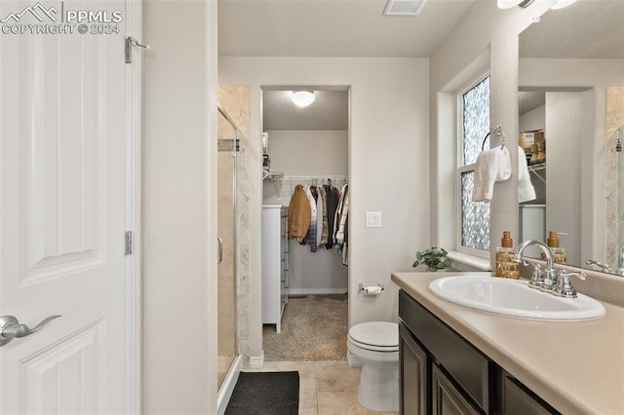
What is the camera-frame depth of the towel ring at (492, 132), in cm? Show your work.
Opposite edges: (480, 146), (505, 140)
Physical size across the view ≈ 13.2 cm
Size in pixels = √((505 − 480)² + (146 − 140)²) = 26 px
Focal length ≈ 300 px
Depth = focal length × physical size / size in pixels = 300 × 13.2 / 26 = 152.3 cm
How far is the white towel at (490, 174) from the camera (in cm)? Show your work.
Opposite edges: (494, 147), (490, 201)
Physical size across the view ≈ 27.4 cm
Size in pixels = √((494 − 490)² + (201 − 147)²) = 54 px
Depth = focal length × physical size / size in pixels = 300 × 27.4 / 54 = 152.2 cm
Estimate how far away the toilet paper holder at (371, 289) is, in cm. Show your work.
Opposite edges: (358, 289), (383, 290)
Physical size across the view ≈ 19.6 cm
Size in pixels = √((383 − 358)² + (290 − 289)²) = 25 px
Depth = focal length × physical size / size in pixels = 300 × 19.6 / 25 = 235.2 cm
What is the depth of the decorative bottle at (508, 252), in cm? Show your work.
Opposite edges: (507, 230), (507, 278)
Physical size across the view ≈ 21.8 cm
Size in pixels = 278 − 230 = 48 px
Depth = focal length × physical size / size in pixels = 300 × 21.8 / 48 = 136.2 cm
